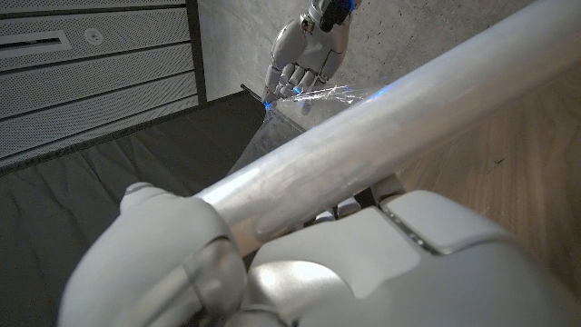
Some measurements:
**Could you estimate how far pixel (214, 50) is from the camera? I need it in centimeters.**
141

**Please tell me the depth of pixel (89, 41) as seen from the camera. I need it in centimeters.**
110

**What distance is pixel (417, 34) from the camera at? I need it in centimeters.**
70

**What's the depth of pixel (221, 150) in this frame? I need it in centimeters.**
78

**Given pixel (73, 85) and pixel (211, 112), return the one closer to the camera.**
pixel (211, 112)

